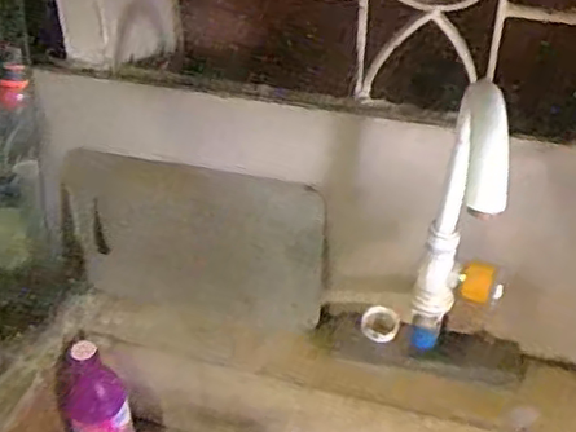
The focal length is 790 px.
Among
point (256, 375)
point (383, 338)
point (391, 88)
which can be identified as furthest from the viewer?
point (256, 375)

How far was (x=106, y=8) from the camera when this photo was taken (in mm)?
772

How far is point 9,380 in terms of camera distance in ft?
2.819

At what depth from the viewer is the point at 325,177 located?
80.8cm

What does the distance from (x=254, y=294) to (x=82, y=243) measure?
0.681 ft

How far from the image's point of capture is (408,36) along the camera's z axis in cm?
69.1

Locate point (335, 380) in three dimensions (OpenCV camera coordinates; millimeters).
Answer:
(56, 194, 930)

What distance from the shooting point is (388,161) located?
77.1cm

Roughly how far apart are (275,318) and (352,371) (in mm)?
111

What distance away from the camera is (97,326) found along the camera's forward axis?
0.910 m

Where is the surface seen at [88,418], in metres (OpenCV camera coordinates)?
(-0.218, 0.222, 0.863)

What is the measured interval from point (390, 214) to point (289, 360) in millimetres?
230

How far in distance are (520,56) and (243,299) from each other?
0.414 m

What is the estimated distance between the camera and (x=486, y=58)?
68.4cm

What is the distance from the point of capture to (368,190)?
0.802 meters

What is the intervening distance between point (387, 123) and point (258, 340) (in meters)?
0.324

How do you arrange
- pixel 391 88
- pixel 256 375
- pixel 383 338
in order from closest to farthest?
pixel 391 88
pixel 383 338
pixel 256 375

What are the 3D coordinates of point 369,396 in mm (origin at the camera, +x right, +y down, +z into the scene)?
(96, 214, 937)

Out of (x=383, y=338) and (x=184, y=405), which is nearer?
(x=383, y=338)

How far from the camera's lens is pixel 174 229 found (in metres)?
0.876

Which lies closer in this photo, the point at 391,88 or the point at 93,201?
the point at 391,88

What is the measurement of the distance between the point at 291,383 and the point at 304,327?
74mm

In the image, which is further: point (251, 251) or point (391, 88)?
point (251, 251)
